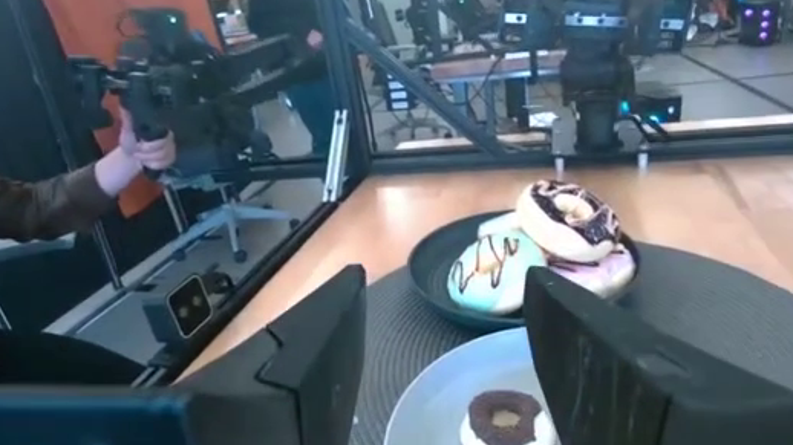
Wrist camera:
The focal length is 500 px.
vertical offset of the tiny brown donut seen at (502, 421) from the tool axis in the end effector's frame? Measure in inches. down by 5.5 in
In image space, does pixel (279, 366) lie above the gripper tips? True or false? false
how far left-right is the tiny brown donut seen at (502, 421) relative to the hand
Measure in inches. right by 1.8 in
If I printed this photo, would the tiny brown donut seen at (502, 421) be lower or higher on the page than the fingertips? lower
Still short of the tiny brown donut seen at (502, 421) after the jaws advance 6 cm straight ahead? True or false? true
